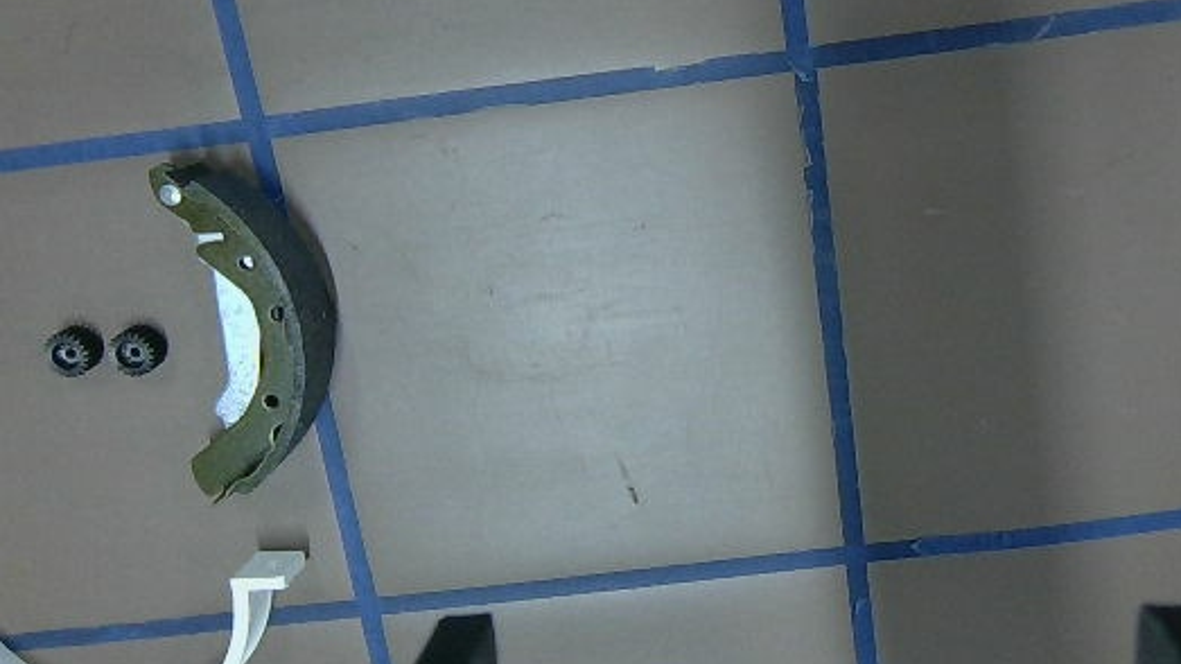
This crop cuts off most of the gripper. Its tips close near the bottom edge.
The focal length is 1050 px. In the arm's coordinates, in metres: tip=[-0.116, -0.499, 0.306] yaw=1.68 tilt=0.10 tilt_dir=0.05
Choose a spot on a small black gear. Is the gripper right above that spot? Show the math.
Small black gear: pixel (138, 348)
Where the gripper would land: (765, 239)
Gap right in the picture ≈ -0.287 m
Gap up in the picture ≈ -0.046 m
Picture right, in the arm's axes = (cos(yaw), sin(yaw)) = (cos(1.68), sin(1.68)) = (-0.109, 0.994)
Picture up, in the arm's axes = (-sin(yaw), cos(yaw)) = (-0.994, -0.109)
Move = gap right * picture right + gap up * picture up = -0.287 * (-0.109, 0.994) + (-0.046) * (-0.994, -0.109) = (0.077, -0.280) m
Goal = tip + move = (-0.116, -0.499) + (0.077, -0.280) = (-0.039, -0.779) m
Length of the move = sqrt(0.077^2 + (-0.280)^2) = 0.290 m
Lined up (within 0.02 m)? 0.290 >= 0.02, so no
